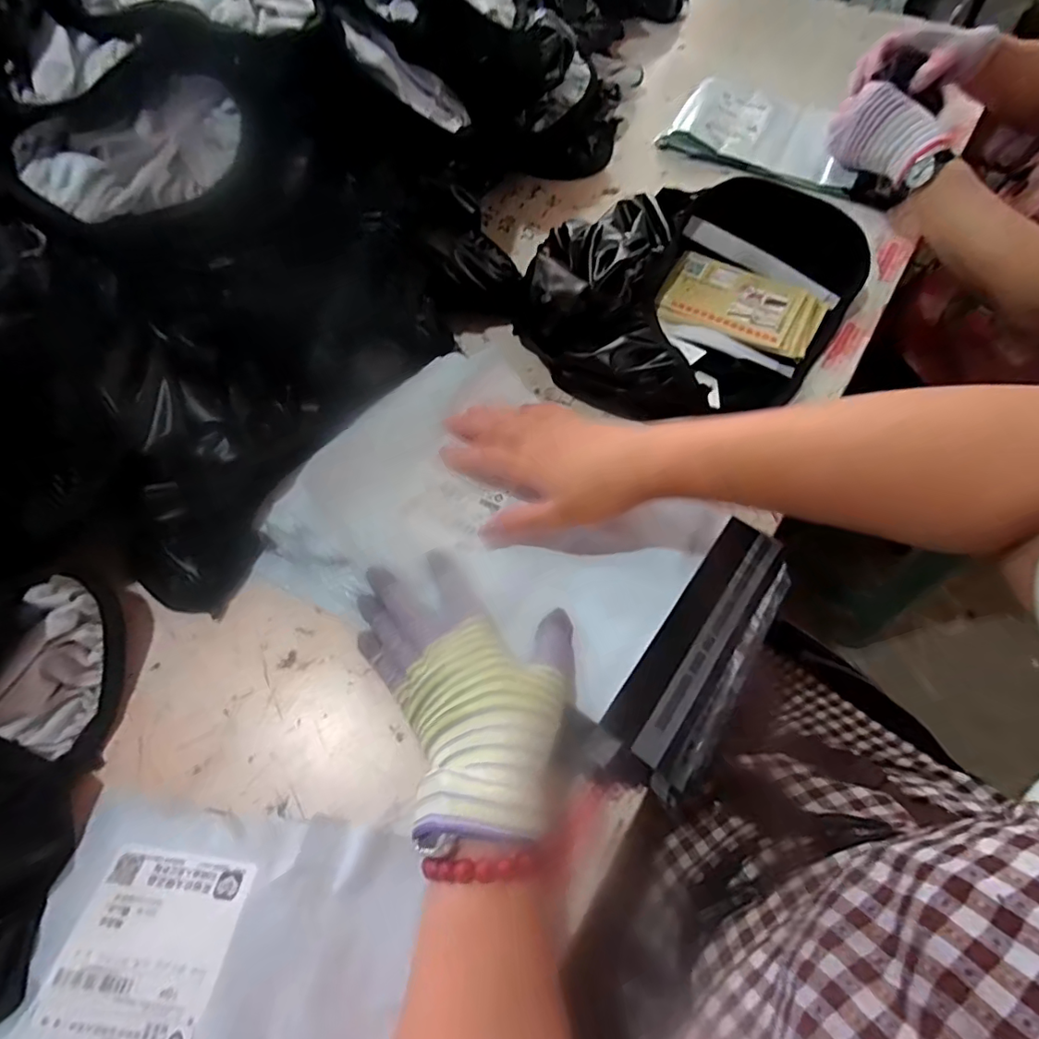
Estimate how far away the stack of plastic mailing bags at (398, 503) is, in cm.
40.5
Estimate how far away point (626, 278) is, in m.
0.497
